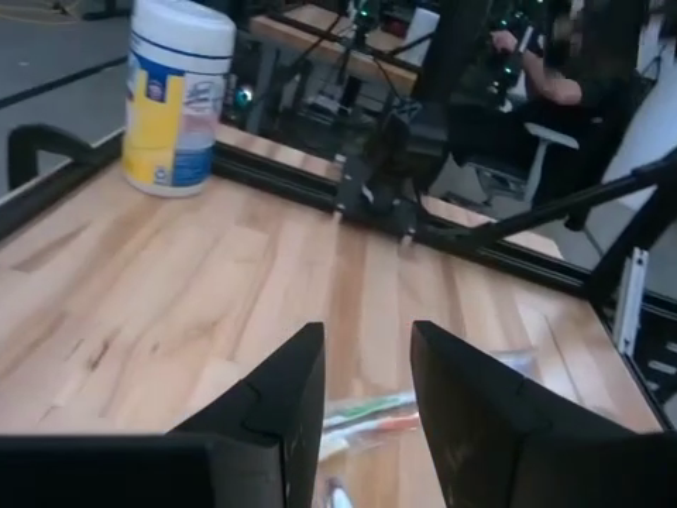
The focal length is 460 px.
Prompt: Point (428, 371) is how far from the camera in centimeters? Answer in JSON.
Response: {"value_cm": 9.3}

Prompt: Distance between point (212, 360) and point (215, 230) please
In centimeters, please. Answer in JSON.
Response: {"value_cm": 19.9}

Prompt: What depth would a depth sensor at the camera report for point (212, 360) in centimeters? Answer in JSON.
Response: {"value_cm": 39.3}

Prompt: Quick one: point (560, 45) or point (499, 419), which is farther out from the camera? Answer in JSON.
Response: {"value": "point (560, 45)"}

Prompt: How much distance separates the camera from point (594, 282) in centimeters? Answer in JSON.
Response: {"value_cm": 69.7}

Prompt: What is the depth value of point (215, 230) in centimeters? Answer in JSON.
Response: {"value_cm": 54.7}

Prompt: What's the camera depth reading for point (395, 212) in centimeters? Answer in JSON.
Response: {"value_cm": 66.4}

